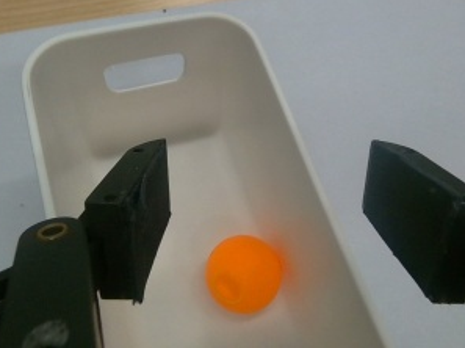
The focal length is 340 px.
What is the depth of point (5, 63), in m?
0.247
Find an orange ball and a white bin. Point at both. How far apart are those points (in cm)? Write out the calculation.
Orange ball: pixel (245, 273), depth ≈ 19.4 cm
White bin: pixel (293, 140), depth ≈ 13.8 cm
Gap in the image plane ≈ 7.5 cm
Depth gap = 19.4 − 13.8 = 5.6 cm
Distance = √(gap in the image plane² + depth gap²) = √(7.5² + 5.6²) = 9.4 cm
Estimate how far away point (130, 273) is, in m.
0.074
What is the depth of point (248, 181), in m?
0.218
